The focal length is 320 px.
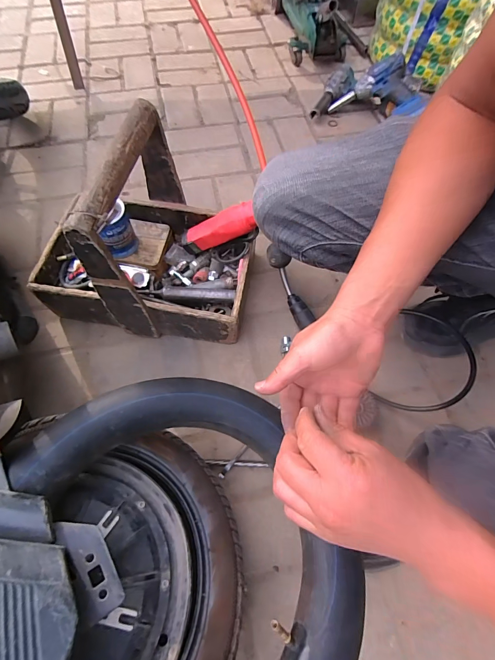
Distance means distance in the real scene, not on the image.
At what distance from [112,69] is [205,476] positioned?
116.3 cm

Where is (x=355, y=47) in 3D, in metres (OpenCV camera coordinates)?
(0.356, -0.931, 1.058)

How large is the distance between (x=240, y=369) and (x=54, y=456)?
32.3 centimetres

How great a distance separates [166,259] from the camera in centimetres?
62.7

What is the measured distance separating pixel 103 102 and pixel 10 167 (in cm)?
31.6

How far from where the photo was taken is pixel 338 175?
38.3 cm

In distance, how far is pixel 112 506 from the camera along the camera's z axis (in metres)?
0.350

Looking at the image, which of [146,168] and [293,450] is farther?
[146,168]

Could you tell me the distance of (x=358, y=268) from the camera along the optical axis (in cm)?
30.3

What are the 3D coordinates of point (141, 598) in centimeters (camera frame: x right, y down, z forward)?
(-10.4, 26.5, 31.6)

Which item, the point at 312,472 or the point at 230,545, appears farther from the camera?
the point at 230,545

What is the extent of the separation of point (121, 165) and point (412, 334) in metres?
0.531

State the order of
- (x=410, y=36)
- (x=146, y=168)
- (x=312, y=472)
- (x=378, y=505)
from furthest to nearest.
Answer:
(x=410, y=36)
(x=146, y=168)
(x=312, y=472)
(x=378, y=505)

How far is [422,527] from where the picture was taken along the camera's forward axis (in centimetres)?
21.7

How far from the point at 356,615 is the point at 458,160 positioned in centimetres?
41.4

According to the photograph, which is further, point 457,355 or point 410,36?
point 410,36

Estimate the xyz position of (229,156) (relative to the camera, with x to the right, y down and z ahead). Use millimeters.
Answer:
(-46, -442, 817)

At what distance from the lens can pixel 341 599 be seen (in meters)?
0.299

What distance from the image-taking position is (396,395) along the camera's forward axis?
56.6cm

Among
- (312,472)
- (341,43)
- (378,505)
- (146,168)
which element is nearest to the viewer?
(378,505)

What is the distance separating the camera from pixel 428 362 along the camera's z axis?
0.592 metres

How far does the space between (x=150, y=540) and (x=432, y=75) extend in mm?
1256

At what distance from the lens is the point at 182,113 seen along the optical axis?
2.902 feet
